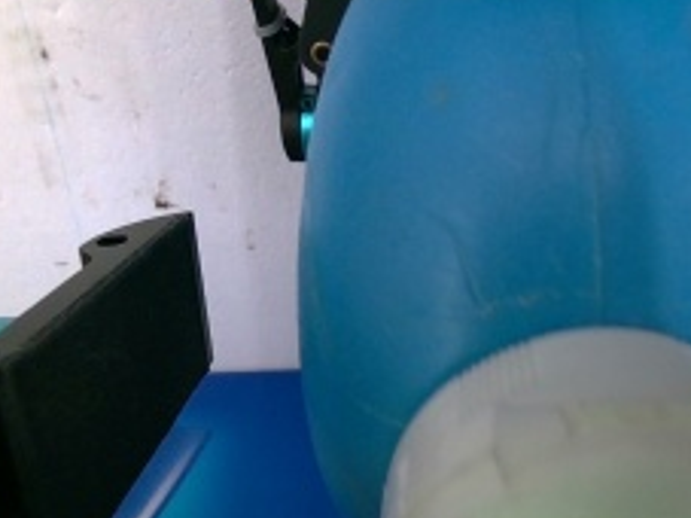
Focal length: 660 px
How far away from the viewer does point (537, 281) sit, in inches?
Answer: 3 inches
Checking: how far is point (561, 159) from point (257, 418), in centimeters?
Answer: 25 centimeters
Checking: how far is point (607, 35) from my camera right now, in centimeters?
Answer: 7 centimeters
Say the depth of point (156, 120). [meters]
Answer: 0.30 meters
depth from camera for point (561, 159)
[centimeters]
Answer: 7 centimeters
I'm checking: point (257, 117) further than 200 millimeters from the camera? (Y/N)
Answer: Y
